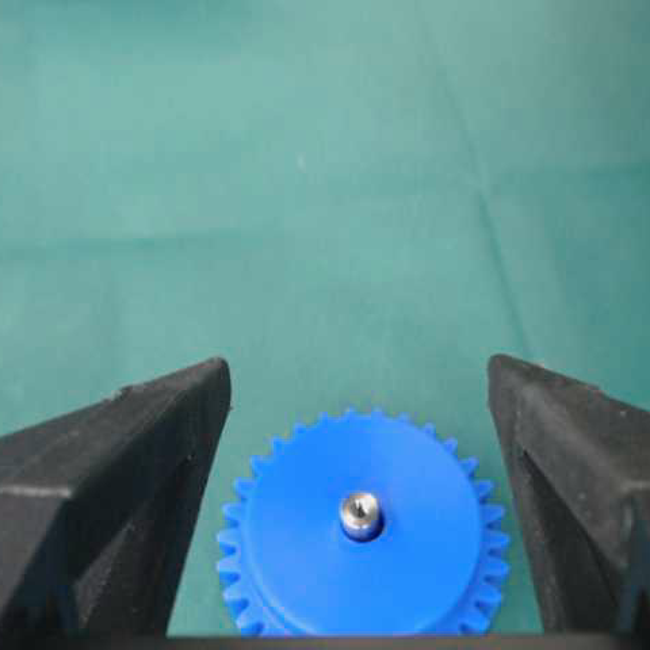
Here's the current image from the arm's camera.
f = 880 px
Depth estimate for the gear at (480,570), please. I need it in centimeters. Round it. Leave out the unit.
25
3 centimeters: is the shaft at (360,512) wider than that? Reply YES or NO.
NO
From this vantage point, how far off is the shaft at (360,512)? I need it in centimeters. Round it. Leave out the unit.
24
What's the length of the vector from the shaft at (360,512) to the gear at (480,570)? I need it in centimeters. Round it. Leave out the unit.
4
